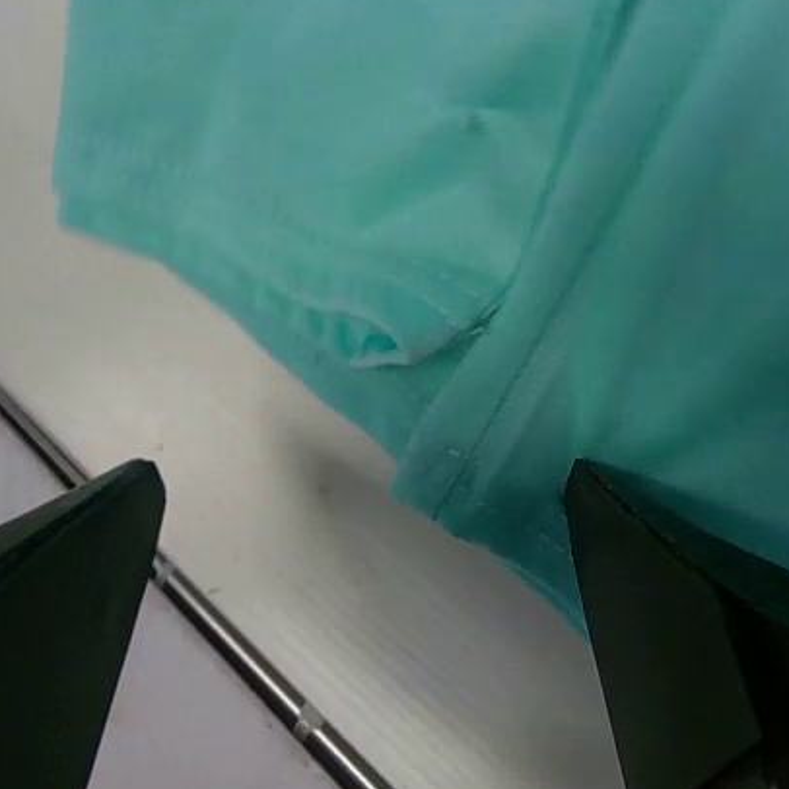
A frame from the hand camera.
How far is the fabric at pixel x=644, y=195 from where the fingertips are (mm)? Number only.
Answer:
72
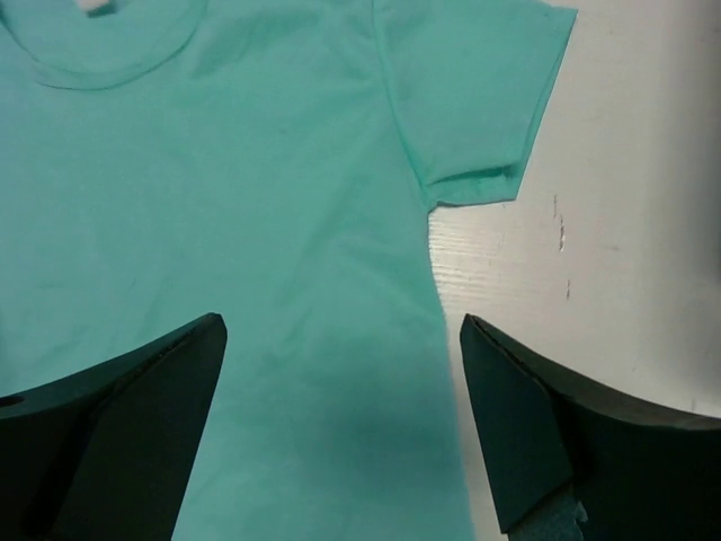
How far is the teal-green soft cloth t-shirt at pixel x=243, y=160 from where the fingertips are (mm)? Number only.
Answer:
208
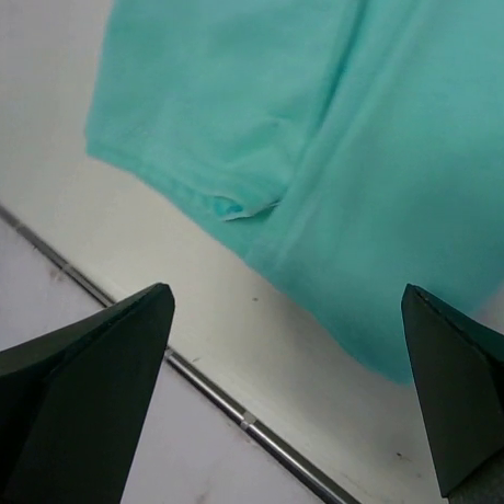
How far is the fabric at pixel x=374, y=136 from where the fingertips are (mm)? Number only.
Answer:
79
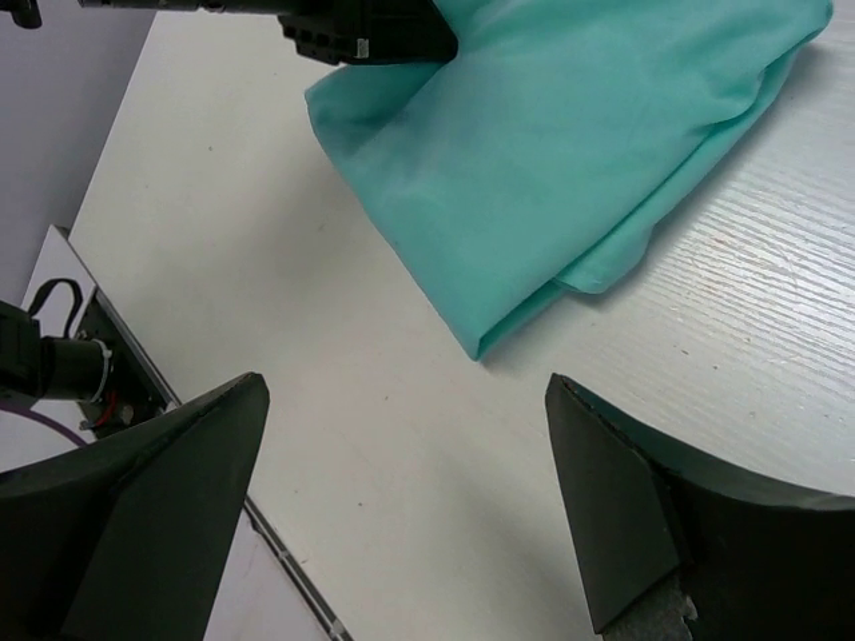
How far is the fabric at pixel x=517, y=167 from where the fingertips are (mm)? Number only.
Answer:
169
